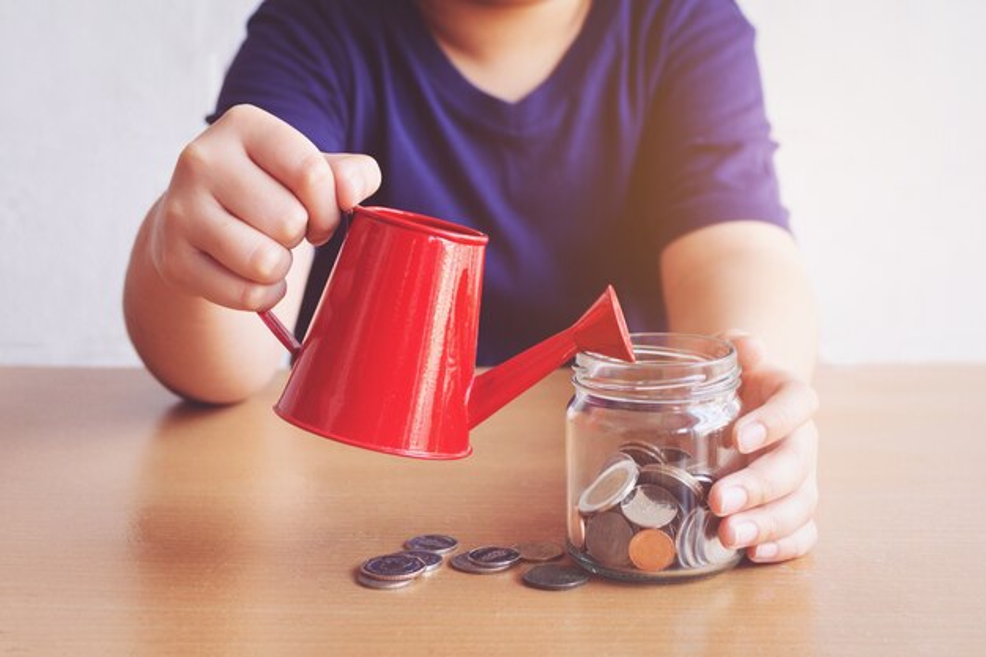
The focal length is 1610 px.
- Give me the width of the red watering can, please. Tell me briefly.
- The red watering can measures 11.8 cm across.
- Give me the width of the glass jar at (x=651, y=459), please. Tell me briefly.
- To grasp the glass jar at (x=651, y=459), the gripper must open about 6.3 cm.
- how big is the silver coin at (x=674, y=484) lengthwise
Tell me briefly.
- End to end, the silver coin at (x=674, y=484) spans about 2.5 cm.
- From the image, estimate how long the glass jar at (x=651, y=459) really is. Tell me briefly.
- The physical length of the glass jar at (x=651, y=459) comes to roughly 9.1 cm.
